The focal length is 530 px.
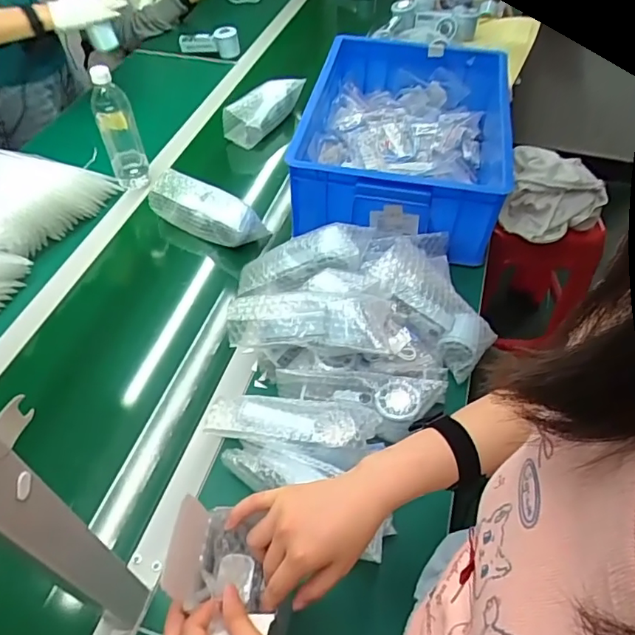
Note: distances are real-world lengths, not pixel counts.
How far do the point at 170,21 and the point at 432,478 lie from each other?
1429 mm

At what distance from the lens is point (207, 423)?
0.63 m

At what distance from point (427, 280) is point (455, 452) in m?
0.32

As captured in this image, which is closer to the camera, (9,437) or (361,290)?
(9,437)

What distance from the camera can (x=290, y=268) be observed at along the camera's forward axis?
80.0 centimetres

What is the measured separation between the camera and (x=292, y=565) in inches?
15.82

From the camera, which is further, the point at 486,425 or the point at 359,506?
the point at 486,425

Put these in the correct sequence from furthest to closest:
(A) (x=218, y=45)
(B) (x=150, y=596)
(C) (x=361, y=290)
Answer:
(A) (x=218, y=45), (C) (x=361, y=290), (B) (x=150, y=596)

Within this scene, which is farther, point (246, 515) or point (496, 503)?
point (246, 515)

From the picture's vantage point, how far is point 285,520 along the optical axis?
42.0 cm

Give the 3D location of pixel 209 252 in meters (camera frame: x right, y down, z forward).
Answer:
(-0.198, -0.120, 0.974)

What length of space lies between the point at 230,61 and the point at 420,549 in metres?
1.24

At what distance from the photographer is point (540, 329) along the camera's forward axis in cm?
167.9

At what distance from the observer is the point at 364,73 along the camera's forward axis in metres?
1.01

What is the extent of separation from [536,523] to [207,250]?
0.80 meters

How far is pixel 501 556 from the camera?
0.925 feet

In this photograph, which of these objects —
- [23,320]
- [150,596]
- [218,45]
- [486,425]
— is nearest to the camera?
[486,425]

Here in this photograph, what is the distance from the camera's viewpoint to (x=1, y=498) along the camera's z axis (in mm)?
320

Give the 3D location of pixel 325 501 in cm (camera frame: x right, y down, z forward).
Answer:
(0.7, 14.8, 42.6)

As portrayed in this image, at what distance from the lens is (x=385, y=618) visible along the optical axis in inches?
22.48

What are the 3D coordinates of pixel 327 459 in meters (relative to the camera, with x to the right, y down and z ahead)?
(0.012, 0.166, 0.619)

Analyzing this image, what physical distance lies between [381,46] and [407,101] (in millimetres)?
114

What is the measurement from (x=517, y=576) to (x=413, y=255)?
0.52 m
